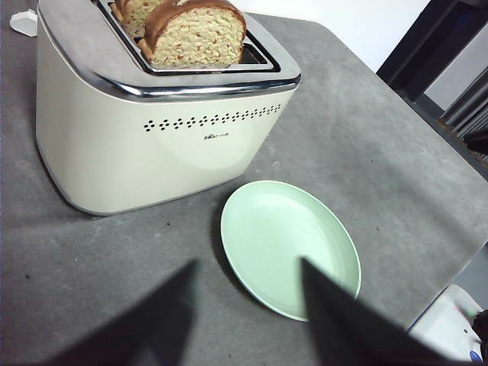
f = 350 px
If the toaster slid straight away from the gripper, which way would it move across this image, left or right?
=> left
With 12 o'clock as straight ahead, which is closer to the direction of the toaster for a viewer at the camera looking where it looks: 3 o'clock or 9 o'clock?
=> 9 o'clock
